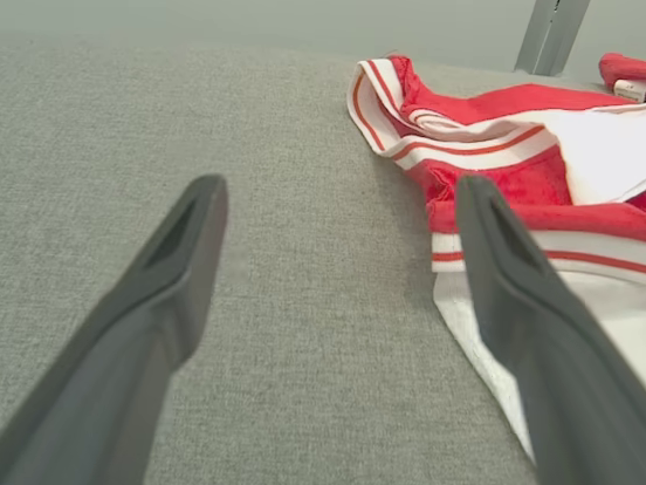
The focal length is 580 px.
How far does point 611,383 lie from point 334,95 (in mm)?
344

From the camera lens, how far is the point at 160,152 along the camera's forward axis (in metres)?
0.317

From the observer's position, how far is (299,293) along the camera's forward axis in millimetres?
253

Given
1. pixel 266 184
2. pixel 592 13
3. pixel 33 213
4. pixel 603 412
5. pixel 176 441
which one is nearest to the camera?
pixel 603 412

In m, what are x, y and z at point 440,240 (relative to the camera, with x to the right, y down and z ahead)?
(0.047, -0.001, 0.233)

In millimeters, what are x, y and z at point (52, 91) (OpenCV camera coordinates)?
(-177, -98, 362)

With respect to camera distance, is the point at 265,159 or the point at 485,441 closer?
the point at 485,441

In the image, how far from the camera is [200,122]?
1.128ft

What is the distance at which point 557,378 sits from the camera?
71mm

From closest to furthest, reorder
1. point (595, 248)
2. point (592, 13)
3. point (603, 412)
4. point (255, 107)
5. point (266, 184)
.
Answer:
point (603, 412), point (595, 248), point (266, 184), point (255, 107), point (592, 13)

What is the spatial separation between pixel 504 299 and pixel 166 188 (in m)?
0.240

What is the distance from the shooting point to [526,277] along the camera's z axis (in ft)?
0.267

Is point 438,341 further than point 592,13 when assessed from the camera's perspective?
No

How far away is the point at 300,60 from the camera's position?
445mm

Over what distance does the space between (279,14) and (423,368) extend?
0.624m

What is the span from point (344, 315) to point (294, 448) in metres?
0.059

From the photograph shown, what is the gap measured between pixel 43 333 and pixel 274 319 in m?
0.090

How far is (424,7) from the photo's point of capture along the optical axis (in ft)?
2.428

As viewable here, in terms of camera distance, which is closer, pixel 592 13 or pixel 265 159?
pixel 265 159

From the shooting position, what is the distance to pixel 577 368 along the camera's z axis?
70mm

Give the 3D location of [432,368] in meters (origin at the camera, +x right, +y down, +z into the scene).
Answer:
(0.043, 0.049, 0.235)

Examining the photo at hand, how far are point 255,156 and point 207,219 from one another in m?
0.234

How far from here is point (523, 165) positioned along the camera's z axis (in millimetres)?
264
